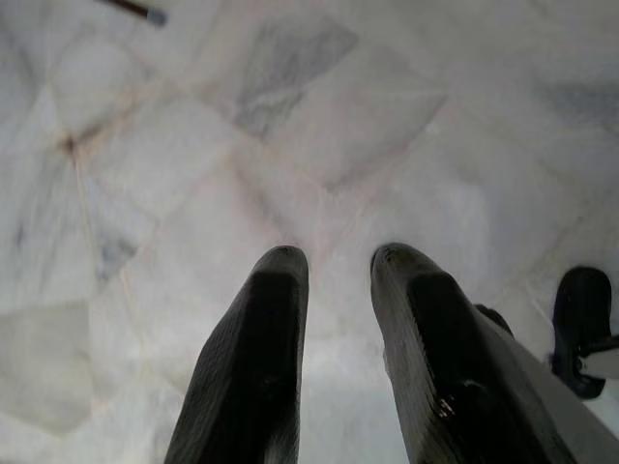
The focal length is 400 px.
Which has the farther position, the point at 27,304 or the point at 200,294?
the point at 27,304

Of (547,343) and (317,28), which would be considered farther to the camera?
(317,28)

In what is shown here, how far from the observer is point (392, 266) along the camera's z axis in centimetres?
8.3

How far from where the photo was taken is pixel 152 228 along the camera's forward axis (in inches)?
28.78

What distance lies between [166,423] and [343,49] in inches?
28.77

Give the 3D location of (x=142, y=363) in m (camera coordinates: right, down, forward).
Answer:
(-0.312, 0.244, 0.730)

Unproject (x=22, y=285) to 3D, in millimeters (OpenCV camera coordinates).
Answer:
(-587, 109, 802)

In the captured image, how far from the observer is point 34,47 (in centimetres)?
82.7

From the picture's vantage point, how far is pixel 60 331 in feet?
2.553

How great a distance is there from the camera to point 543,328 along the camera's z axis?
0.591m

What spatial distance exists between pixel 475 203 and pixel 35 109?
879 mm

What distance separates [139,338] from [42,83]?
1.867 feet

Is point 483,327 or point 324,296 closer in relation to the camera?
point 483,327

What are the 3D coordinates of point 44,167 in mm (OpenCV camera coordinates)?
(-543, -132, 801)

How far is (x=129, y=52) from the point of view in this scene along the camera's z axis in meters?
0.782

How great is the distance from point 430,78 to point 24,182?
0.814m

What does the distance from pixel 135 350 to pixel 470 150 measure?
2.244ft

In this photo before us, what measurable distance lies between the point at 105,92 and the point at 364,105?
1.708ft

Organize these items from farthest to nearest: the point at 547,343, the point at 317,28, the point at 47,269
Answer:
1. the point at 47,269
2. the point at 317,28
3. the point at 547,343

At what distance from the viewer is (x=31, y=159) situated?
0.810m

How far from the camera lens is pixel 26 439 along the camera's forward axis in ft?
2.614

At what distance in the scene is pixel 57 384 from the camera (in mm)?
779

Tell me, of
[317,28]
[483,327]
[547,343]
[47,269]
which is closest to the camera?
[483,327]
